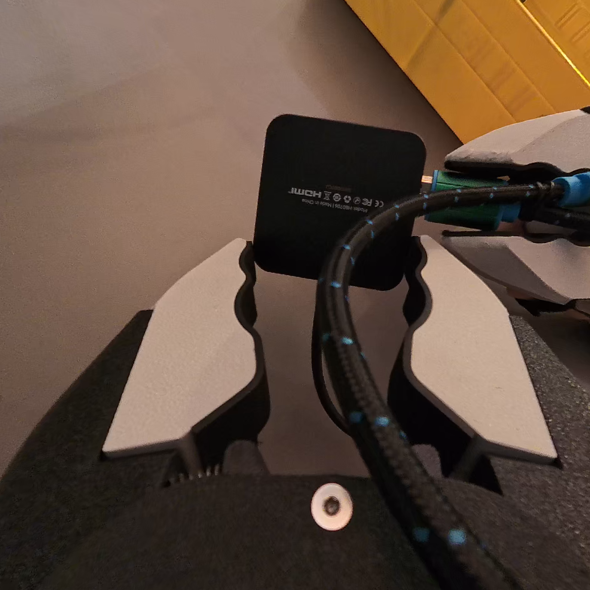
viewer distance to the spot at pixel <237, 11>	0.26 m
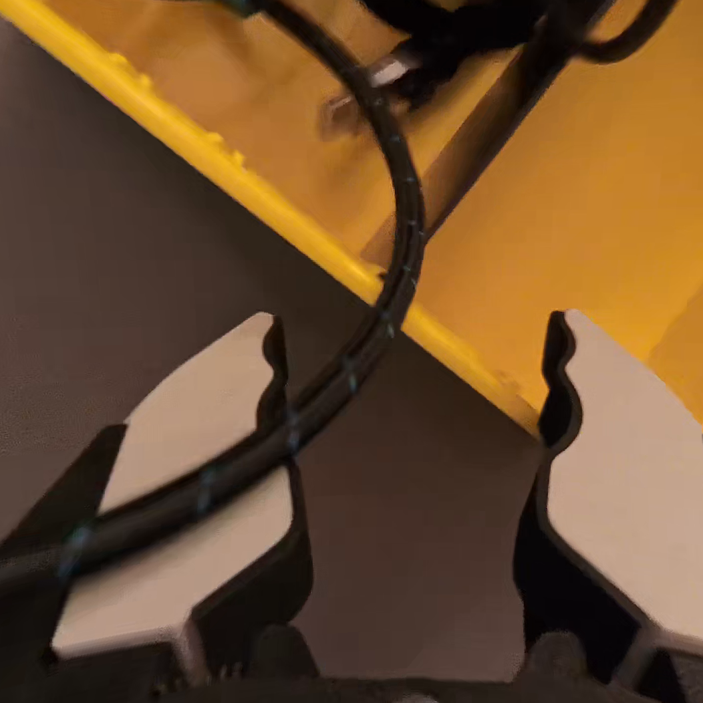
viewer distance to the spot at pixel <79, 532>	0.07 m
